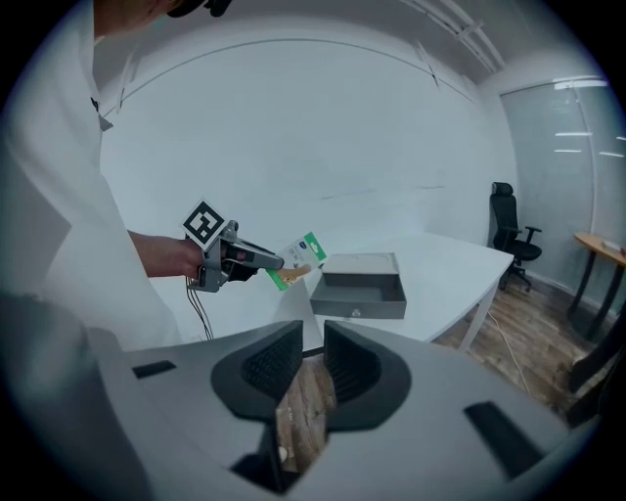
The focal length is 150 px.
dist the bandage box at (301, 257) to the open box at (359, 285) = 230mm
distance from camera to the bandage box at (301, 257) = 293mm
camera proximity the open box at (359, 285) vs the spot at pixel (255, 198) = The open box at (359, 285)
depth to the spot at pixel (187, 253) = 201mm
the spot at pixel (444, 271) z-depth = 403mm
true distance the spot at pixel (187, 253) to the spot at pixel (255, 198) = 491mm
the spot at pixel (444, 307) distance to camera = 273mm
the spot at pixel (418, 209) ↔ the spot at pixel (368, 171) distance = 415mm
